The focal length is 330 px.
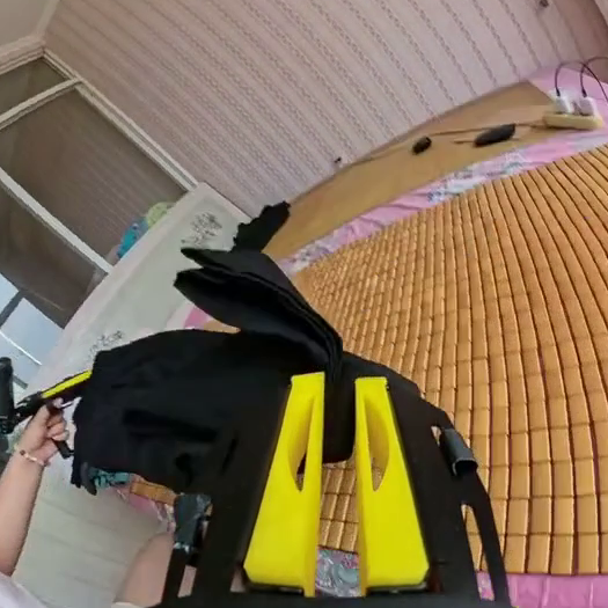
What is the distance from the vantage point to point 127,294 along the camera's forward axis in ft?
5.883

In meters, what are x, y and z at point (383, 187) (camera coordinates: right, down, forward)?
(0.317, -0.494, 1.314)

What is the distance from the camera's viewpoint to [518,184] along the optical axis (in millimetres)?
709

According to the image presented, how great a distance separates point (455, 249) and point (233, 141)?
1.945 m

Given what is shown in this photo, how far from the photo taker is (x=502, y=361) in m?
0.422

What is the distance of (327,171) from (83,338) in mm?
1778

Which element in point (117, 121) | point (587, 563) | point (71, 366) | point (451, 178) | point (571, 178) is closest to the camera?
point (587, 563)

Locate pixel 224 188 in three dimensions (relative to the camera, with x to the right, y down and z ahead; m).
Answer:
(-0.606, -0.888, 2.430)

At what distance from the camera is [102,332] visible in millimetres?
1639

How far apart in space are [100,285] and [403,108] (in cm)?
197.4

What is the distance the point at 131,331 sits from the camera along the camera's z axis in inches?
68.30

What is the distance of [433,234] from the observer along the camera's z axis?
0.808 m

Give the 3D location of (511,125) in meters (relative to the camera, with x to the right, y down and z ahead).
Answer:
(0.682, -0.661, 0.929)

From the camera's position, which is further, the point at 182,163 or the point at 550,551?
the point at 182,163

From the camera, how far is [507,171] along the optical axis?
30.94 inches

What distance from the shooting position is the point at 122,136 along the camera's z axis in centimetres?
212.4

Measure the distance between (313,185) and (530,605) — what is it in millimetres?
2359

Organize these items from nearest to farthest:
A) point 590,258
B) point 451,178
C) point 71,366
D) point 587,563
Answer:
point 587,563
point 590,258
point 451,178
point 71,366

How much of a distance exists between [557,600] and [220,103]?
2.550 meters

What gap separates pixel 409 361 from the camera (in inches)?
21.87

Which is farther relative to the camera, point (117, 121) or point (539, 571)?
point (117, 121)

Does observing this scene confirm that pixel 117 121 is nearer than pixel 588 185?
No

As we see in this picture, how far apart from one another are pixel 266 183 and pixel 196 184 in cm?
55.6
